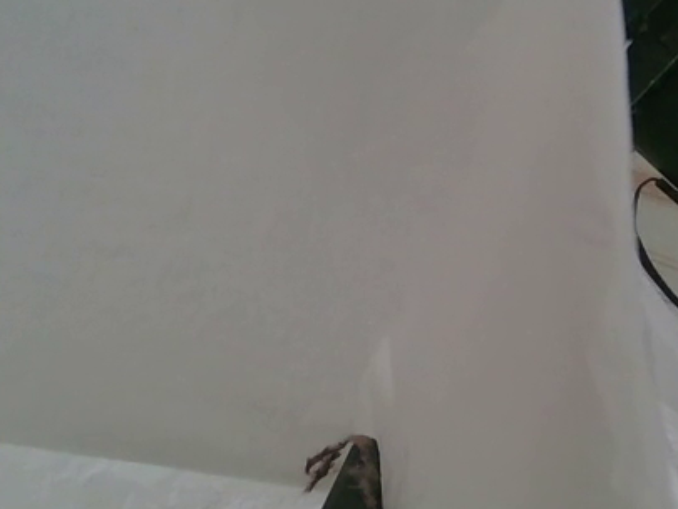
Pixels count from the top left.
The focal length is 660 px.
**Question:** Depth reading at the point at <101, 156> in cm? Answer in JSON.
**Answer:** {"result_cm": 17}

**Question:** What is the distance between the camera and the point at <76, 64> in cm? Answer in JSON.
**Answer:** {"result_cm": 16}

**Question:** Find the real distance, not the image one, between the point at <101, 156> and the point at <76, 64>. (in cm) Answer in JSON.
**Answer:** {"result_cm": 2}

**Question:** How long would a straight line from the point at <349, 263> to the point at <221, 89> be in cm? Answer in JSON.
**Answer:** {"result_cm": 5}

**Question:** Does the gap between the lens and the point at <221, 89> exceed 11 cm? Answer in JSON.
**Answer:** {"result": true}

